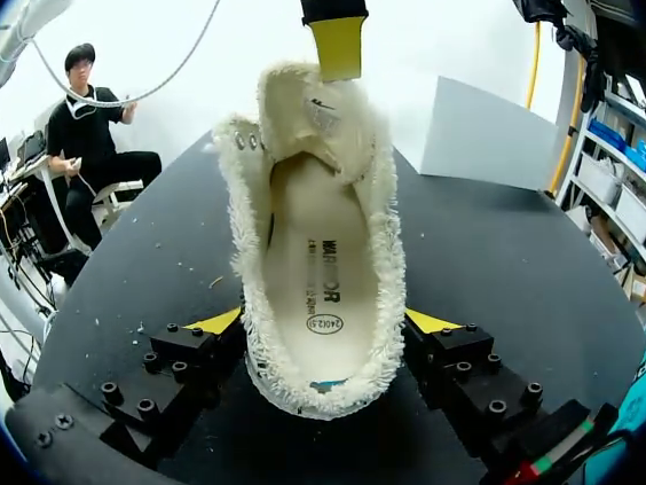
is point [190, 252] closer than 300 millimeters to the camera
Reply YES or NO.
YES
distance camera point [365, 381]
roughly 76 millimeters
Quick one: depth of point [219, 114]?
roughly 1241 millimeters
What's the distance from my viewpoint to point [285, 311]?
roughly 116 millimeters
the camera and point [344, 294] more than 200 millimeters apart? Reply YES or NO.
NO
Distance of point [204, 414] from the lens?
roughly 87 millimeters
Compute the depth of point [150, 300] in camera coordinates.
roughly 132 millimeters
